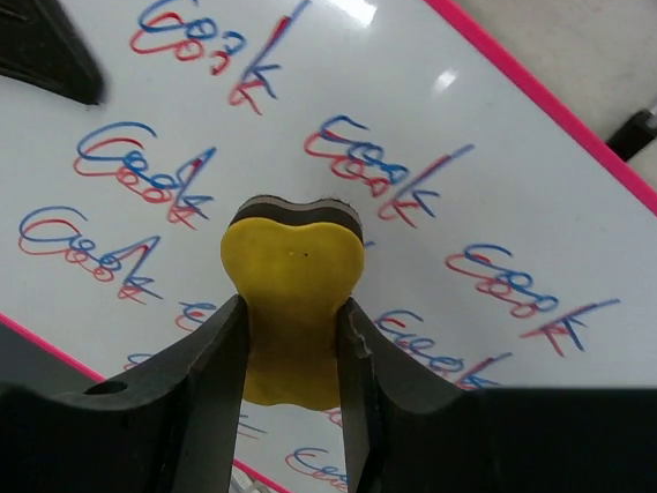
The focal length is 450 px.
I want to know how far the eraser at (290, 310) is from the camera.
13.2 cm

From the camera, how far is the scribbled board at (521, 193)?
19.1 cm

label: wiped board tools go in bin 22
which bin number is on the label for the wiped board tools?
bin 22

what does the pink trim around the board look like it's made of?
plastic

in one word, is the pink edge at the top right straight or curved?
straight

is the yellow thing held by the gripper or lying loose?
held by the gripper

